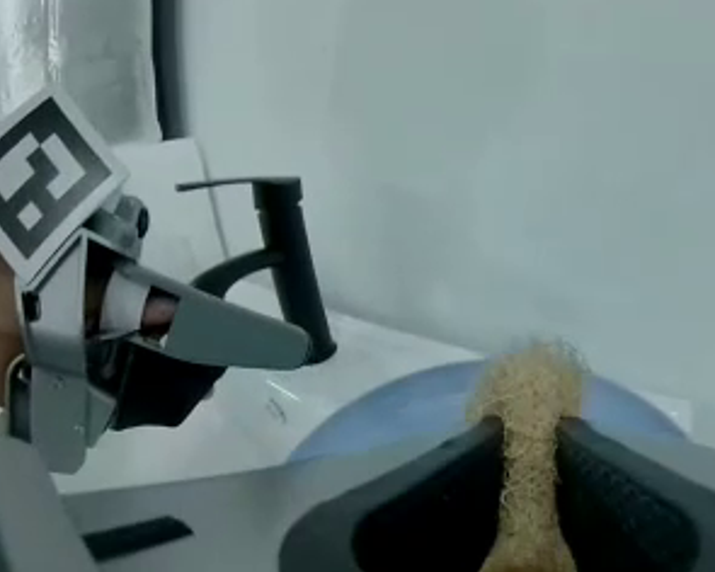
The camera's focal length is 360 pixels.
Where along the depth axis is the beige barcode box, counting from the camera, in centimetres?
not in this picture

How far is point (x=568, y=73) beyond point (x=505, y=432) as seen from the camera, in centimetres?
approximately 10.0 cm

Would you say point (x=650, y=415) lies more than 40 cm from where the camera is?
no

